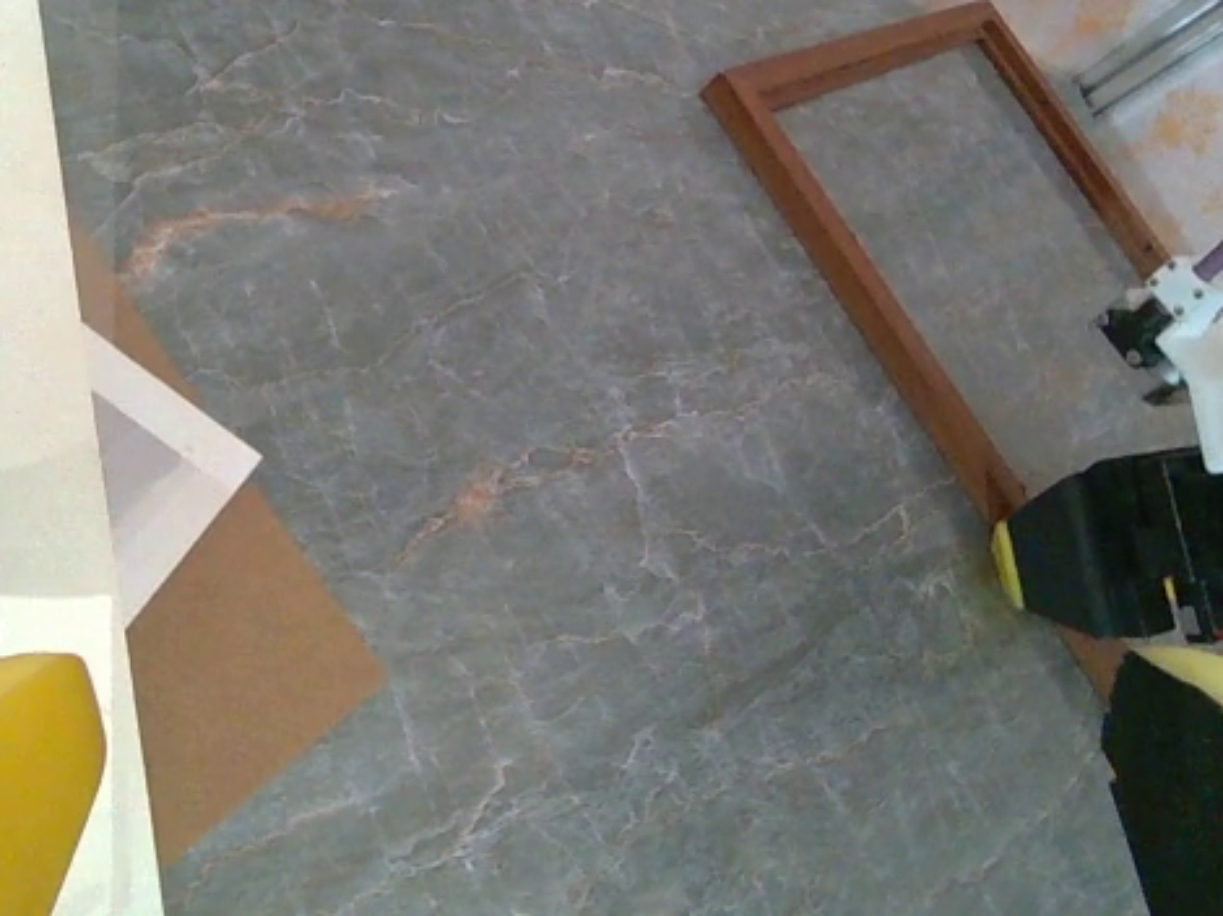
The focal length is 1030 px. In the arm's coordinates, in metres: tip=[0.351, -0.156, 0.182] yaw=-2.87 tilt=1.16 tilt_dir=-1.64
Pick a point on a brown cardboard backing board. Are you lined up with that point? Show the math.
Brown cardboard backing board: at (248, 659)
Going straight down, the gripper lands at: (119, 869)
Error right in the image ≈ 0.019 m
Error up in the image ≈ 0.046 m
Image right, in the arm's axes = (cos(yaw), sin(yaw)) = (cos(-2.87), sin(-2.87)) = (-0.963, -0.268)
Image up, in the arm's axes = (-sin(yaw), cos(yaw)) = (0.268, -0.963)
Move = error right * image right + error up * image up = 0.019 * (-0.963, -0.268) + 0.046 * (0.268, -0.963) = (-0.006, -0.049) m
Target = tip + move = (0.351, -0.156) + (-0.006, -0.049) = (0.345, -0.205) m
Length of the move = sqrt((-0.006)^2 + (-0.049)^2) = 0.049 m
Lined up (within 0.02 m)? 0.049 >= 0.02, so no
